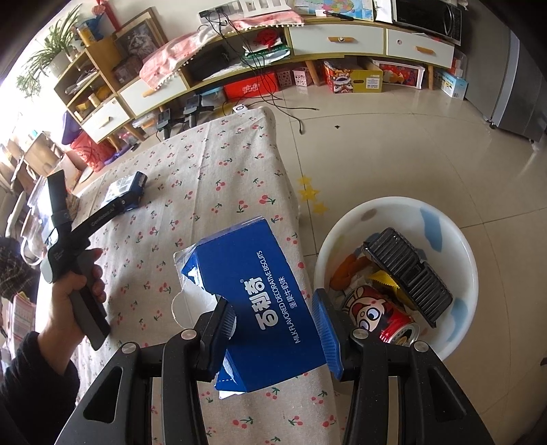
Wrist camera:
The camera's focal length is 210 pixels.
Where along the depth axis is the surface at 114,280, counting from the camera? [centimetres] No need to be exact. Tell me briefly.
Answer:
Close to 23 centimetres.
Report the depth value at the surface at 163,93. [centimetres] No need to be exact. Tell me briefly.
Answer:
Depth: 78 centimetres.
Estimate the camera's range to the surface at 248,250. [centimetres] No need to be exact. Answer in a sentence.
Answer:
That's 12 centimetres.
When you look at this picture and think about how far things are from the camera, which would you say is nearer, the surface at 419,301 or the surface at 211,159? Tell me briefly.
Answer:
the surface at 419,301
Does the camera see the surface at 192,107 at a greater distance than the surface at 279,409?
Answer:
Yes.
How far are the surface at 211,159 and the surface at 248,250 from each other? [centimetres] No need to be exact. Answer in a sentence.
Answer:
It's about 21 centimetres.
